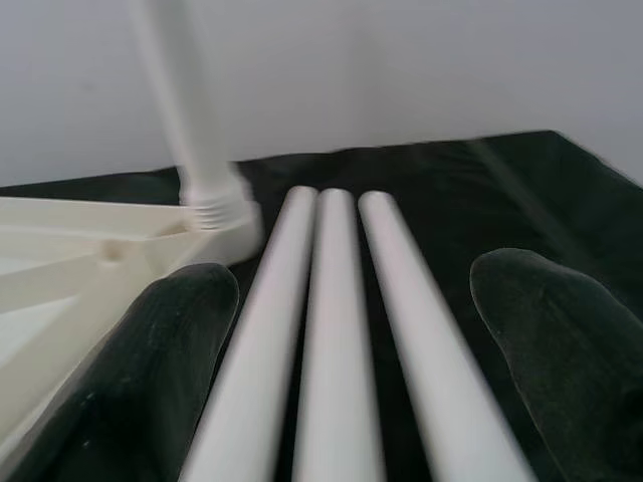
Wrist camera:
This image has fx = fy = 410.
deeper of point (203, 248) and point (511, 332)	Point (203, 248).
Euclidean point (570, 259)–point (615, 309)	10 inches.
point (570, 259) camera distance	11 inches.
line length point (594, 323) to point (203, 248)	10 inches.
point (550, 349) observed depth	3 inches.
